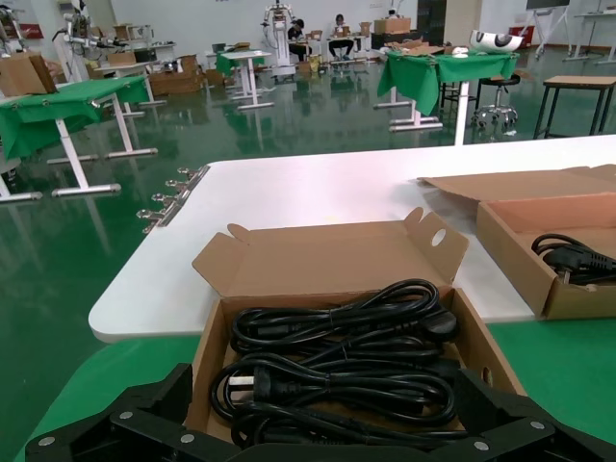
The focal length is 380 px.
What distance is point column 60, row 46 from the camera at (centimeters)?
433.8 centimeters
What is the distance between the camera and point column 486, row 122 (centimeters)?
341.4 centimeters
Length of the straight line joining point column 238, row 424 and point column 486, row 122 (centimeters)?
373.1 centimeters
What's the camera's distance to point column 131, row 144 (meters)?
3.610 meters
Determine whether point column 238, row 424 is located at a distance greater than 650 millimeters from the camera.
nope
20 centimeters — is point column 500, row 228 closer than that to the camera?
nope
